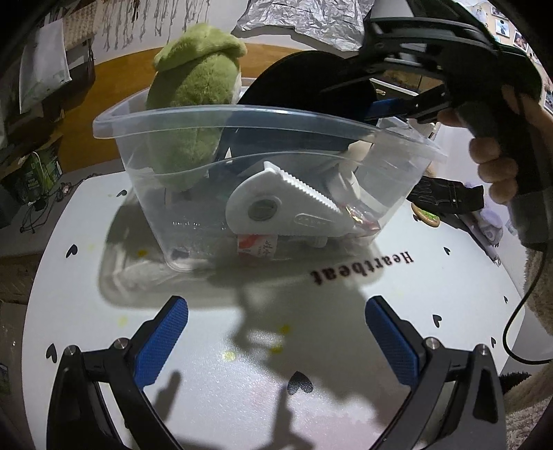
- What's the straight distance from the spot at pixel (249,175) over to the spot at pixel (133,168)? I need it in metres. Use a full sentence.
- Going straight from the spot at pixel (249,175) to the spot at pixel (133,168) covers 0.099 metres.
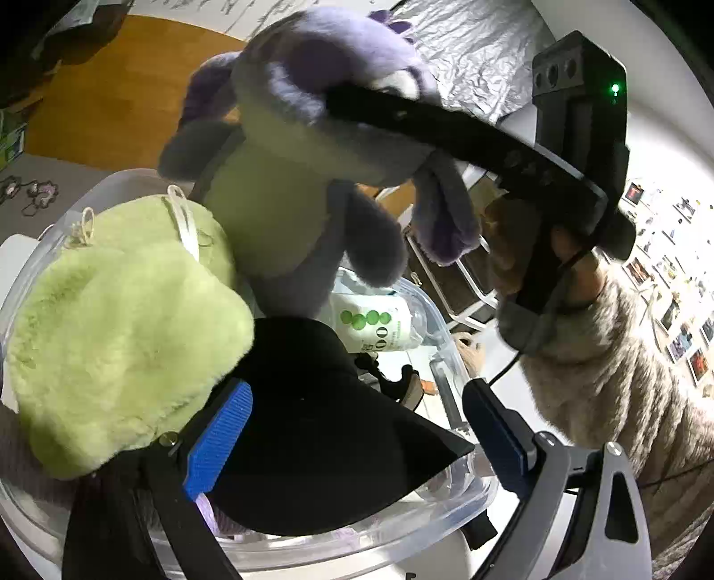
- What's the straight distance from the spot at pixel (487,424) over to the spot at pixel (572,178)? I need it in metres. Use a full sentence.
- Going straight from the spot at pixel (487,424) to the spot at pixel (572,178) covers 0.096 metres.
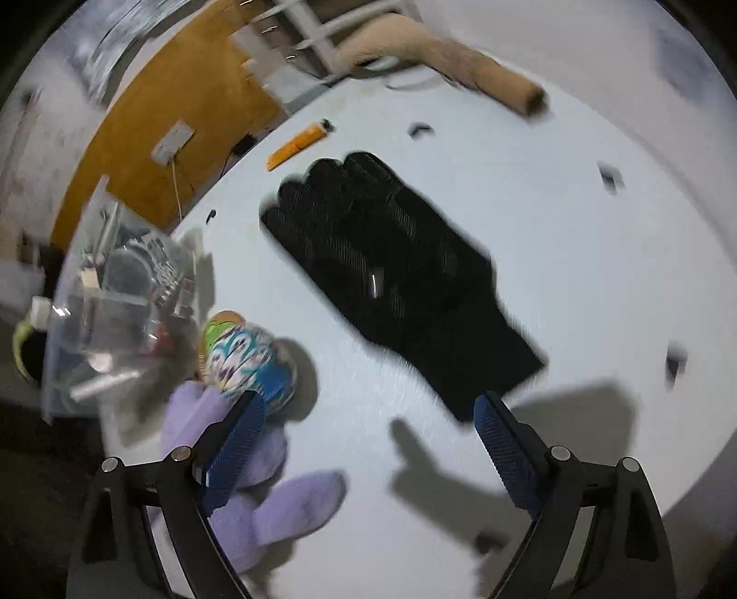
- What's the straight distance from the spot at pixel (285,244) over to the spot at pixel (279,118)? I need it in metres. Use a full sentence.
- Going straight from the spot at pixel (285,244) to the spot at pixel (279,118) covers 0.859 metres.
